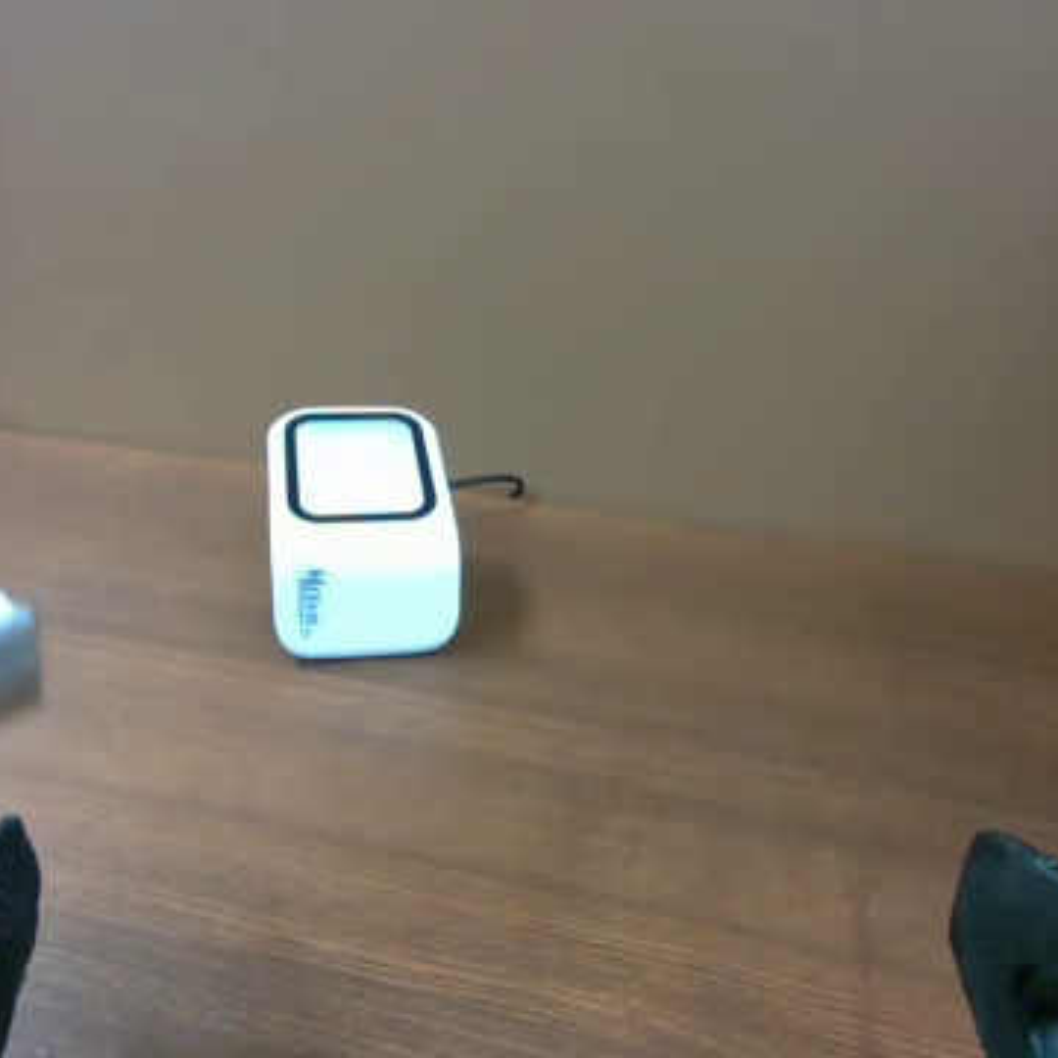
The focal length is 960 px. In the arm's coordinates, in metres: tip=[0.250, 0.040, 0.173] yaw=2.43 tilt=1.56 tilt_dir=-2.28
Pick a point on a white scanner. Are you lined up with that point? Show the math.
White scanner: pixel (360, 530)
Spot straight below the gripper: below the picture
Offset right in the picture ≈ -0.058 m
Offset up in the picture ≈ 0.333 m
Picture right, in the arm's axes = (cos(yaw), sin(yaw)) = (cos(2.43), sin(2.43)) = (-0.757, 0.653)
Picture up, in the arm's axes = (-sin(yaw), cos(yaw)) = (-0.653, -0.757)
Move = offset right × picture right + offset up × picture up = -0.058 × (-0.757, 0.653) + 0.333 × (-0.653, -0.757) = (-0.174, -0.290) m
Goal = tip + move = (0.250, 0.040) + (-0.174, -0.290) = (0.076, -0.250) m
Distance to move = √((-0.174)² + (-0.290)²) = 0.338 m
Lined up (within 0.02 m)? 0.338 ≥ 0.02, so no
